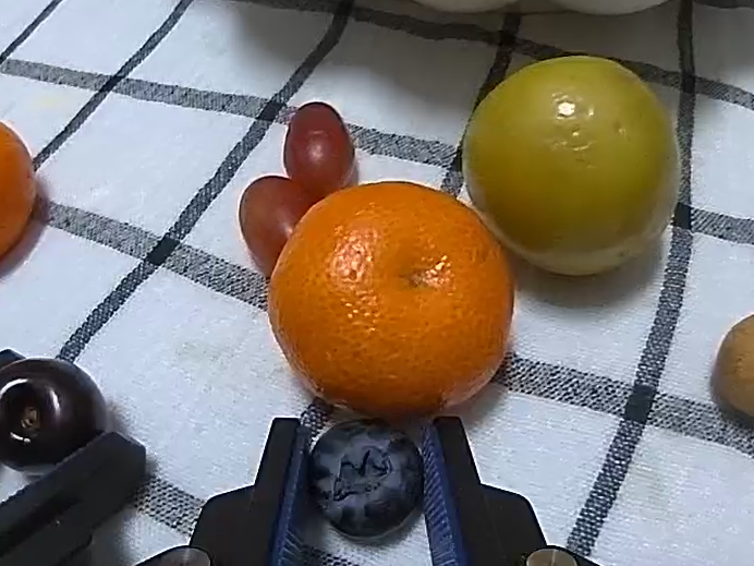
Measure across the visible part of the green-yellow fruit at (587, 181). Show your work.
Real span ~ 4.4 cm
Edge pixels: (509, 77), (640, 252)
Span in pixels = sqrt((640 - 509)**2 + (252 - 77)**2) = 219 px
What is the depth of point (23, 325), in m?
0.155
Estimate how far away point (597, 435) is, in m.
0.127
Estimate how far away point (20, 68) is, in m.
0.219
